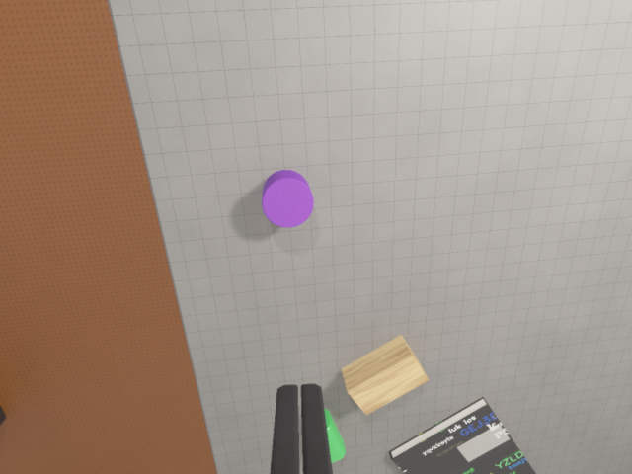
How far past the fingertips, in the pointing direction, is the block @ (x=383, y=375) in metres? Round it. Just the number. 0.19
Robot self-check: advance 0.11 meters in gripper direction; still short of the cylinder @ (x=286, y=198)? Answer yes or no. yes
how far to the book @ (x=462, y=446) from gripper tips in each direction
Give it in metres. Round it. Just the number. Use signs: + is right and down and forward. (0.19, 0.30, 0.22)
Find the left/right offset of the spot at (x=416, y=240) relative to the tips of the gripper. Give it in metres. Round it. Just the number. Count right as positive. 0.11
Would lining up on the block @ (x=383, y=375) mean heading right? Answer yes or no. yes
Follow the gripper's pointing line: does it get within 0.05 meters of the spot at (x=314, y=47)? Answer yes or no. no
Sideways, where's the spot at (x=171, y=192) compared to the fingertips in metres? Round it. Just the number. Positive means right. -0.10
